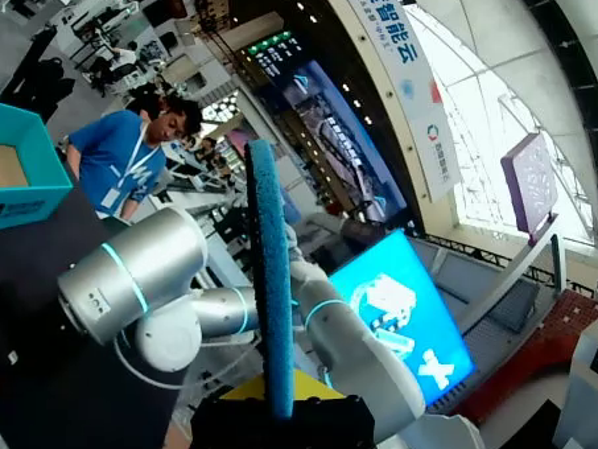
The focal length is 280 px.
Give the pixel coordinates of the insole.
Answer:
[271, 270]

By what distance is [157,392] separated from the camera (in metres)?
0.58

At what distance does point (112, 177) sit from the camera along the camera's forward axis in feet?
3.76

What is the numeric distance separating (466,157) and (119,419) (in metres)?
8.21

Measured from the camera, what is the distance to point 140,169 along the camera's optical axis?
1276mm

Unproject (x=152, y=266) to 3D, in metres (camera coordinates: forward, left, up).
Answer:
(0.271, 0.159, -0.041)

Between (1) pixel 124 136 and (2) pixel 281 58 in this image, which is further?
(2) pixel 281 58

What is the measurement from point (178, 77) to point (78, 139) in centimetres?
723.7

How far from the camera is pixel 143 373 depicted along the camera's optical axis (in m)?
0.58

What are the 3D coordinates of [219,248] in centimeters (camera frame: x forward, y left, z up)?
(230.5, 67.3, -20.0)

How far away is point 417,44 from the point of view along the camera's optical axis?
5.83 m

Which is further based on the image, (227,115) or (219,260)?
(227,115)

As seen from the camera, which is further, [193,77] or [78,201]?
[193,77]

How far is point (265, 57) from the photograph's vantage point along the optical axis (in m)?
7.08

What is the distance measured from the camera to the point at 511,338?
1.85 meters

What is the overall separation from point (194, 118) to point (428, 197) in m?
7.17

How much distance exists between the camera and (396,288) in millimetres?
1422

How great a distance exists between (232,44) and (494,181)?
26.468ft
